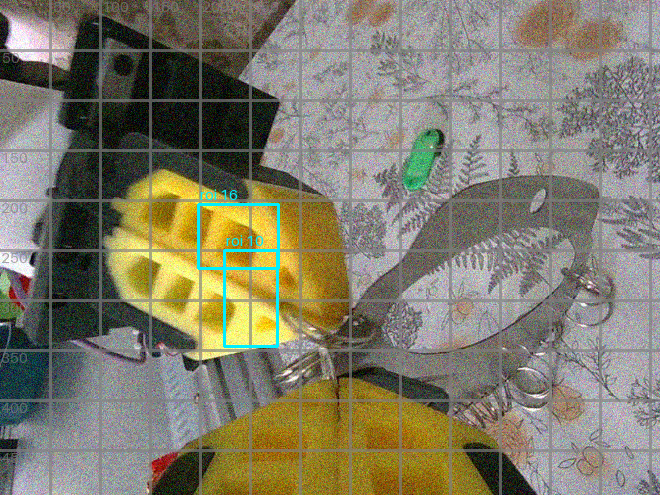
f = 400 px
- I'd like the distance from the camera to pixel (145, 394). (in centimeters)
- 45.0 cm
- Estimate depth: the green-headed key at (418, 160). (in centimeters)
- 30.6 cm
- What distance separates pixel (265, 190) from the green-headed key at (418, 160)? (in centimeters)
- 23.0 cm
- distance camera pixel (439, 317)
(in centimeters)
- 26.0 cm
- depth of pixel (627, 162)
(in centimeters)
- 22.0 cm
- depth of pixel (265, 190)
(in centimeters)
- 9.7 cm
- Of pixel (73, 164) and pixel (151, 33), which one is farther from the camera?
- Pixel (151, 33)
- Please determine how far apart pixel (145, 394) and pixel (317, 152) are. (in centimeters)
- 32.9 cm
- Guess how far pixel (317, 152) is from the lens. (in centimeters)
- 39.8 cm
